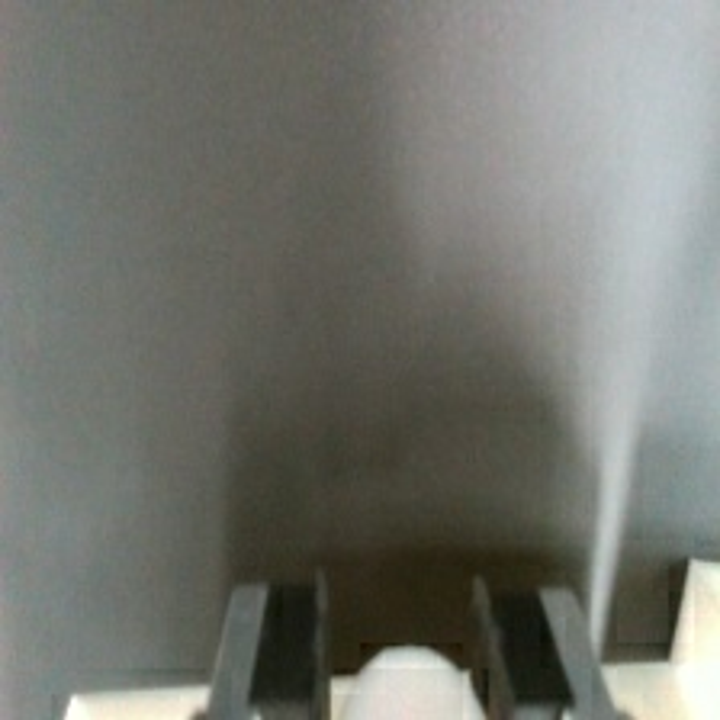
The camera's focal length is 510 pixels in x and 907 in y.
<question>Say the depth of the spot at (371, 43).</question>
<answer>approx. 96mm</answer>
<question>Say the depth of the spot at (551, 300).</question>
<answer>approx. 107mm</answer>
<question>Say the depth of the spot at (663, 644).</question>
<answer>approx. 125mm</answer>
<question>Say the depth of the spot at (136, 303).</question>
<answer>approx. 105mm</answer>
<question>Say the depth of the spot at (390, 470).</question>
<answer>approx. 114mm</answer>
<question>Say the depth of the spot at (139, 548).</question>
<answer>approx. 116mm</answer>
